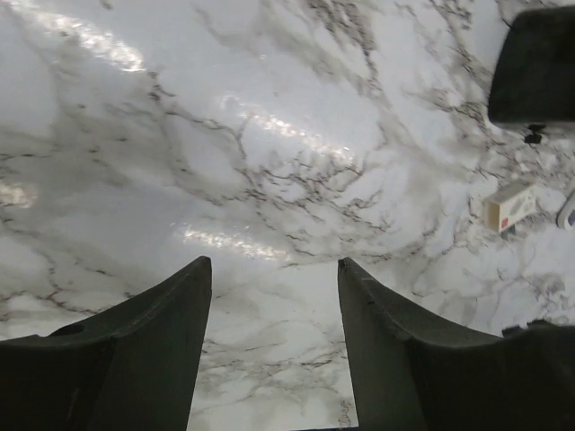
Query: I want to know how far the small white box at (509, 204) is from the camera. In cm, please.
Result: 32.0 centimeters
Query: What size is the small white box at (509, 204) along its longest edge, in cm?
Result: 5.6 centimeters
